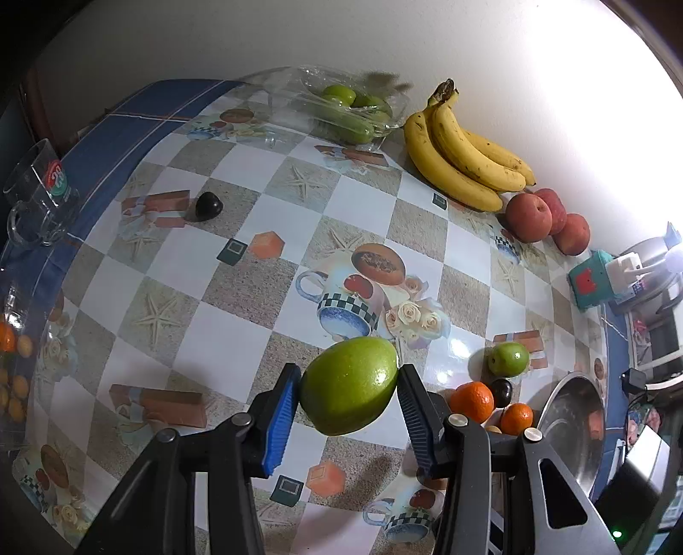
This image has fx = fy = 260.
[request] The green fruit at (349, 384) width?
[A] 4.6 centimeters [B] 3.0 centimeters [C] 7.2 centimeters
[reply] A
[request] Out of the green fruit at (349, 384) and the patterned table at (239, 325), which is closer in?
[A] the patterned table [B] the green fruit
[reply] B
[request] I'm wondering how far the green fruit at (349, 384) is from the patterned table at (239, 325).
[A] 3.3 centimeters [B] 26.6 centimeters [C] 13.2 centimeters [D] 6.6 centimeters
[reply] C
